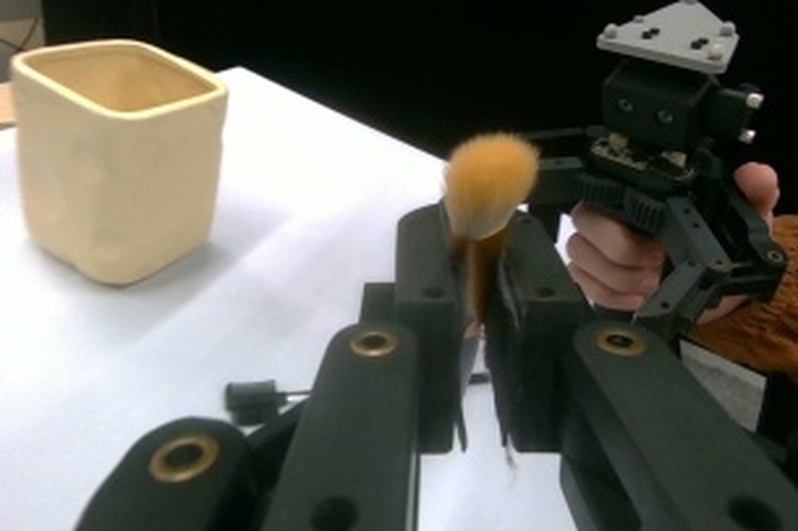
Query: What is the real-world size of the cream square cup at its longest? [cm]
Result: approx. 13.9 centimeters
Query: depth from camera for the small black brush
[cm]
Result: approx. 28.0 centimeters
Query: what is distance of the cream square cup to the camera
[cm]
Result: approx. 27.0 centimeters
